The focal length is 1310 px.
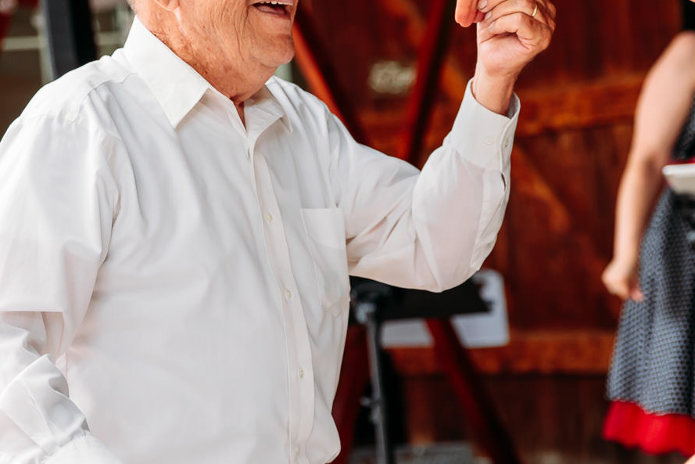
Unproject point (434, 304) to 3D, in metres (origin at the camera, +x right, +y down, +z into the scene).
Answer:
(0.25, 0.21, 3.72)

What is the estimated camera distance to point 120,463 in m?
1.45

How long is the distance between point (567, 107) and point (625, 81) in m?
0.28

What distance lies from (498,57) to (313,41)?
2.25 meters

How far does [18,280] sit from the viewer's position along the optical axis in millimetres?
1564

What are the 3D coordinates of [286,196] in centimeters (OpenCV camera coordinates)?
(-9, -5, 184)

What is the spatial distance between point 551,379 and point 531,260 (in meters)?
0.48

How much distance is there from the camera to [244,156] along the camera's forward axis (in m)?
1.80

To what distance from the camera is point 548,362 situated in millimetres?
5235

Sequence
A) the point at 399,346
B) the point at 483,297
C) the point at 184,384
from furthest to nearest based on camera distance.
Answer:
the point at 399,346, the point at 483,297, the point at 184,384

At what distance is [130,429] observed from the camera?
165cm

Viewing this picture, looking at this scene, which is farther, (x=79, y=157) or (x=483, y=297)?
(x=483, y=297)

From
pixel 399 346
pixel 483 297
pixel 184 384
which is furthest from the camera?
pixel 399 346

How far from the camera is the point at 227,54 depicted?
1818 mm

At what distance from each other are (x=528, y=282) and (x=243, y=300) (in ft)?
12.2

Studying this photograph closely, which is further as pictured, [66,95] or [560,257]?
[560,257]

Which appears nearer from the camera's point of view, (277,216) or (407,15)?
(277,216)

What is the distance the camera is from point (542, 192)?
5.17 m

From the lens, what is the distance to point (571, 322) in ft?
17.0

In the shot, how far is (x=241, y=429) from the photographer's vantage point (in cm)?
167

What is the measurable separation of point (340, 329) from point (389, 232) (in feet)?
0.55

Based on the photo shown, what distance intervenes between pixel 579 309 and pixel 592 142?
0.66 metres

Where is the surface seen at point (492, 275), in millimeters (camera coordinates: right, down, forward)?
(463, 137, 4211)
